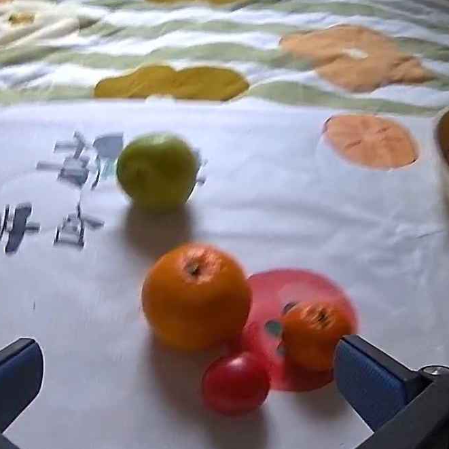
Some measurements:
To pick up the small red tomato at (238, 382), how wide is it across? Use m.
About 0.03 m.
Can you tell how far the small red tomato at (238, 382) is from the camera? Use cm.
About 23 cm.
